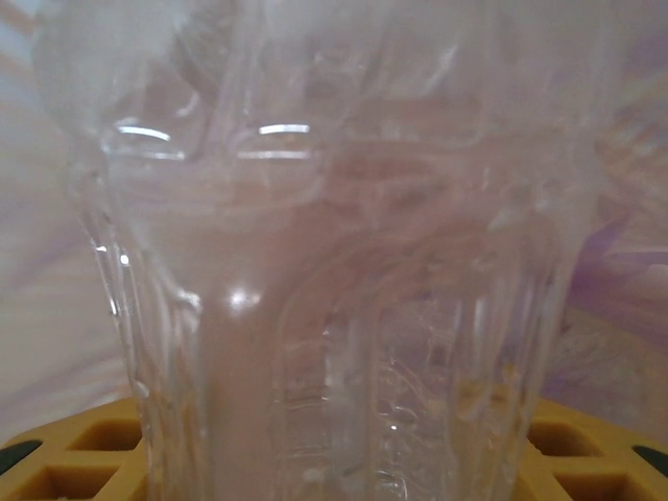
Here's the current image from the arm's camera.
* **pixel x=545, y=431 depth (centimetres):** 7
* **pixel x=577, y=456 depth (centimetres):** 6
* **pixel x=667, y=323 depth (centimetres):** 26
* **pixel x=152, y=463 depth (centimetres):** 6
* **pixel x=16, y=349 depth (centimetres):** 37
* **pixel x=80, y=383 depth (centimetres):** 31
